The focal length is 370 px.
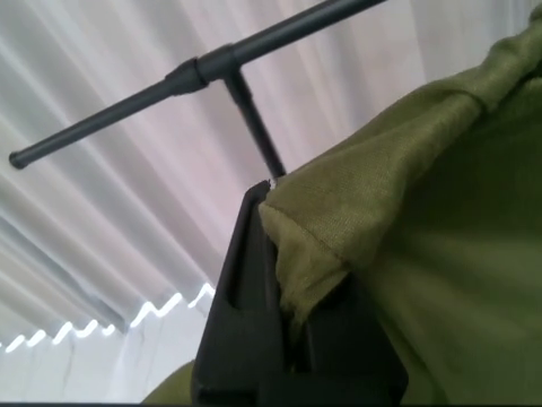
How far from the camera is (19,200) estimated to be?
4.355ft

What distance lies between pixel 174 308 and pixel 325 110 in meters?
1.134

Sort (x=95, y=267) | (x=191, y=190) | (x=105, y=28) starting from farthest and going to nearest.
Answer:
(x=95, y=267) → (x=191, y=190) → (x=105, y=28)

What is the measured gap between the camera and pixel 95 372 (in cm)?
163.8

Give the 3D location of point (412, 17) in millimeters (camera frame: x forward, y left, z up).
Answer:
(954, -357, 470)

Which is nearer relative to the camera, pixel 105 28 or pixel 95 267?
pixel 105 28

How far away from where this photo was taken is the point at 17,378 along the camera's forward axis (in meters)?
1.817

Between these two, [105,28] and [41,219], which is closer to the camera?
[105,28]

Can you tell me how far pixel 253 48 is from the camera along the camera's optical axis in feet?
1.314

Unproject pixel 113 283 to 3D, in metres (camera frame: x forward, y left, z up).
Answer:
(1.656, 0.735, -0.373)

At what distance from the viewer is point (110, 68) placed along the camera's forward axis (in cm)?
105.0

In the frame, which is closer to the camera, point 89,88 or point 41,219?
point 89,88

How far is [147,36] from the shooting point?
98.8 centimetres

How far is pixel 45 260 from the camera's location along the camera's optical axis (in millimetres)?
1495

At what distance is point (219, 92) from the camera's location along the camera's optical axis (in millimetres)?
1105

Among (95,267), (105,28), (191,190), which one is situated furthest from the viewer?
(95,267)

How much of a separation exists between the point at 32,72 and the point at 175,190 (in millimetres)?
585

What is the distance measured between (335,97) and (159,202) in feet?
2.422

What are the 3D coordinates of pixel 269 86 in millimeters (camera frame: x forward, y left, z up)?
(1091, 7, 345)

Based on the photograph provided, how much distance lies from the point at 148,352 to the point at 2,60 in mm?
1253

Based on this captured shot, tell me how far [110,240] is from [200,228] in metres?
0.383

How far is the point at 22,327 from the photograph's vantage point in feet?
6.234

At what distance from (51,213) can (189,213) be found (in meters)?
0.541
